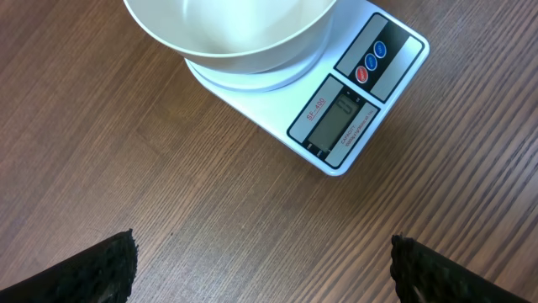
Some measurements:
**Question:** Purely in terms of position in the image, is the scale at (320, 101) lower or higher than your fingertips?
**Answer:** Higher

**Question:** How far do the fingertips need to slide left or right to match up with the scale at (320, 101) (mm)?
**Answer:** Right: 45 mm

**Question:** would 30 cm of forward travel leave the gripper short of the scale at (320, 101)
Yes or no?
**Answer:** No

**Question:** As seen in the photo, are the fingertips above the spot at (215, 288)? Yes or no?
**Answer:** Yes

